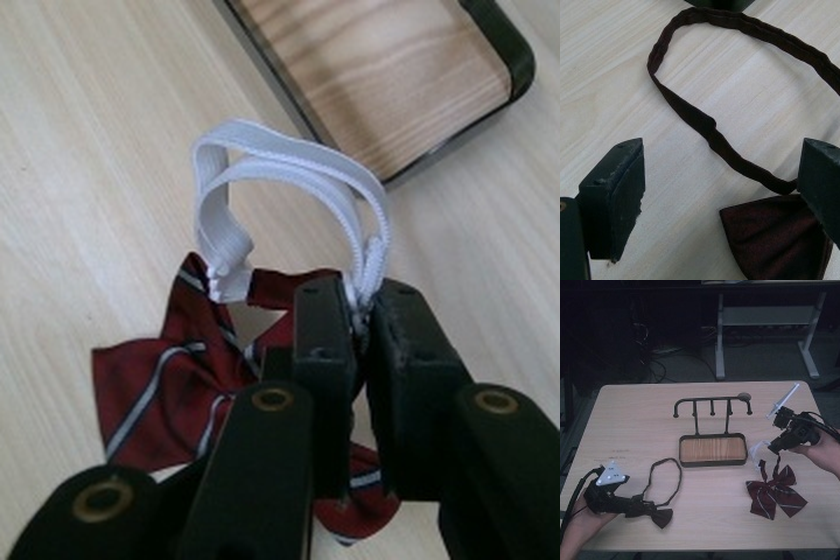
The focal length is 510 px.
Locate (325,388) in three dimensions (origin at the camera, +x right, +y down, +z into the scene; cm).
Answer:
(0.7, 1.7, 7.8)

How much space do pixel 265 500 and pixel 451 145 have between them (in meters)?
0.211

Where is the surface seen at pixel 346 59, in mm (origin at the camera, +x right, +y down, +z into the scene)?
(31, -103, 236)

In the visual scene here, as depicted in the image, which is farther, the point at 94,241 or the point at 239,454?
the point at 94,241

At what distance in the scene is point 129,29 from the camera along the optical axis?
0.844 ft

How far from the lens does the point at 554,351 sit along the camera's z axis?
0.232 m

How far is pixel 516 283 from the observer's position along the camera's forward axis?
0.769ft

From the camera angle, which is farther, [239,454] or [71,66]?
[71,66]

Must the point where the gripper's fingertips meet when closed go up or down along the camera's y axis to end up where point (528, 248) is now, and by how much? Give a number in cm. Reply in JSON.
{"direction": "up", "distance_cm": 2.4}

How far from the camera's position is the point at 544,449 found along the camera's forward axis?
0.060 meters

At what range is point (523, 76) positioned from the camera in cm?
21.8

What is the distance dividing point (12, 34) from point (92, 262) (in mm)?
126

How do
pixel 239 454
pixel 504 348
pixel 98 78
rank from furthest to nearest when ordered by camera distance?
pixel 98 78, pixel 504 348, pixel 239 454

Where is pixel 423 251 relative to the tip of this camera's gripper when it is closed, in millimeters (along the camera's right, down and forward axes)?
(55, -22, 127)

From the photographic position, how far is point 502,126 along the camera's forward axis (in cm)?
23.9

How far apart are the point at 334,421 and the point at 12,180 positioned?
0.238 metres

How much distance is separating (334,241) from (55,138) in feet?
0.487

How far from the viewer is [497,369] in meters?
0.233

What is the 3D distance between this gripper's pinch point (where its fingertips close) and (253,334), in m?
0.133

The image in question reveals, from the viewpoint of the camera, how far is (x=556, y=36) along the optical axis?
240 millimetres

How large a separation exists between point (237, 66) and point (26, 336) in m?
0.168

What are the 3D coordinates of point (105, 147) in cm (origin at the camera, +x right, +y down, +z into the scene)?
(-8.6, -6.5, 25.4)

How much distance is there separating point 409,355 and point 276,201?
6.99 inches

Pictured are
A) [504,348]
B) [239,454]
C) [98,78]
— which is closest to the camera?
[239,454]

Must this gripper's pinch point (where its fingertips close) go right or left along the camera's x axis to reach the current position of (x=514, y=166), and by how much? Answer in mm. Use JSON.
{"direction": "right", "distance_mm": 99}

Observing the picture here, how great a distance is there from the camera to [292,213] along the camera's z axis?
245mm
